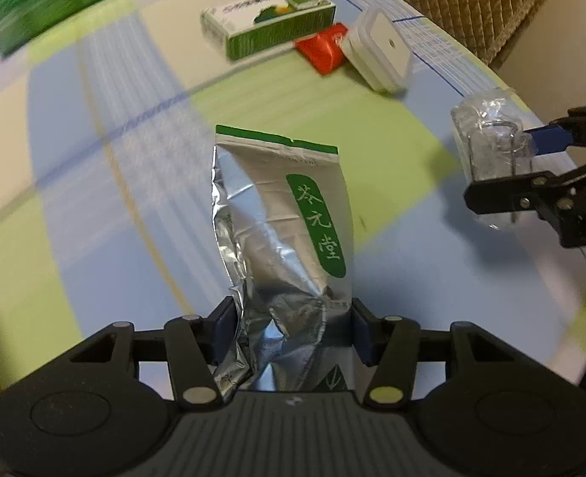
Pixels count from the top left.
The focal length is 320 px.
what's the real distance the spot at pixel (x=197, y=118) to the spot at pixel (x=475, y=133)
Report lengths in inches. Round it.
About 7 in.
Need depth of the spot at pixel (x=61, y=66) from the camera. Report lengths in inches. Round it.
It's 9 in away.
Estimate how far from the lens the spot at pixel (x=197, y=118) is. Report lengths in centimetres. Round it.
Approximately 22 cm.
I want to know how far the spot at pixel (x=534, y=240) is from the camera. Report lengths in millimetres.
207 mm from the camera.
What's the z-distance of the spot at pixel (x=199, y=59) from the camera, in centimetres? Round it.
Somewhere near 24 cm.
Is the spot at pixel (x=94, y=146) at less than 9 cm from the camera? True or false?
false
